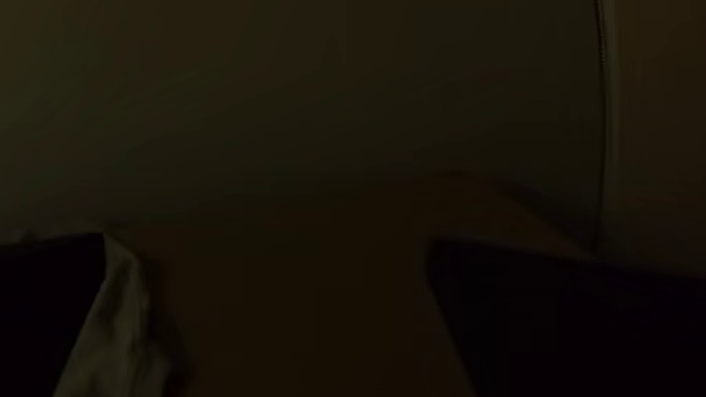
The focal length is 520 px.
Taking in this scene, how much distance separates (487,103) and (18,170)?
59.2 cm

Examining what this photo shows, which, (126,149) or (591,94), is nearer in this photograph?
(126,149)

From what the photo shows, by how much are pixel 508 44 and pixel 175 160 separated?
0.440m

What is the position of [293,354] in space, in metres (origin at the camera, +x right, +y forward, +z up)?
(-0.035, 0.317, -0.101)

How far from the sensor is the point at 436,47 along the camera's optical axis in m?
0.598

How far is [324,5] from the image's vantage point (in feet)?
1.795

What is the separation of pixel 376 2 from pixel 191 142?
269mm

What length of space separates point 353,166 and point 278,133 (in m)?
0.100

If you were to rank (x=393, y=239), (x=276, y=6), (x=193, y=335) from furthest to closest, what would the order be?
(x=276, y=6), (x=393, y=239), (x=193, y=335)

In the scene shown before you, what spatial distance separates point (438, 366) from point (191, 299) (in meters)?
0.201

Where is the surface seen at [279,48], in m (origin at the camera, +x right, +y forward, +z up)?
(-0.080, 0.551, 0.167)

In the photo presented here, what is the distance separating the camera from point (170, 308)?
37.7 cm

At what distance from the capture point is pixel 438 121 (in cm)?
63.0

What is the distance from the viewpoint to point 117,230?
0.532m

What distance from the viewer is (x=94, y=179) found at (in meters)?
0.547

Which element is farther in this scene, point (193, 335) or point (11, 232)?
point (11, 232)

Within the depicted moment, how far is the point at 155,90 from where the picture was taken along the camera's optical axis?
0.532 m

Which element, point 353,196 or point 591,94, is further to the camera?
point 591,94

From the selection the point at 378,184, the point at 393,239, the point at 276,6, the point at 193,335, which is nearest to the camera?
the point at 193,335

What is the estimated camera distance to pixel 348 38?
56.7 centimetres

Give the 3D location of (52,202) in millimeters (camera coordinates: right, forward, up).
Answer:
(-357, 543, -14)

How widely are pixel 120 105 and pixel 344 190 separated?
11.16 inches

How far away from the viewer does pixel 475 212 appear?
0.485 metres
